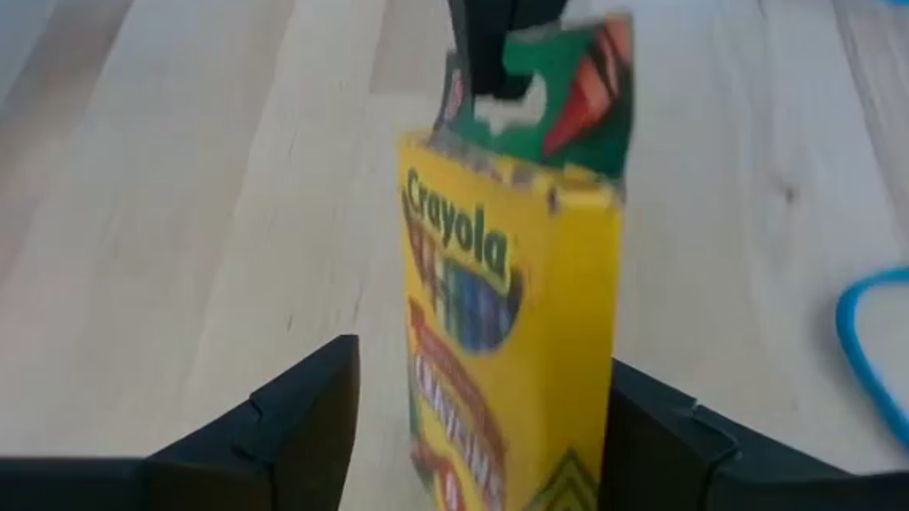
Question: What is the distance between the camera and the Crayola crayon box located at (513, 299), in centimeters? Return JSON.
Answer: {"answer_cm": 7.2}

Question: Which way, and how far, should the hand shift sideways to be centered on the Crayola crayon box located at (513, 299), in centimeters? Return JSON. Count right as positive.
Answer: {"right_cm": 0.5}

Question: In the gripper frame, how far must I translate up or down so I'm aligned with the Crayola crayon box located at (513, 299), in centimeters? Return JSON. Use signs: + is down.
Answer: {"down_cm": -2.7}

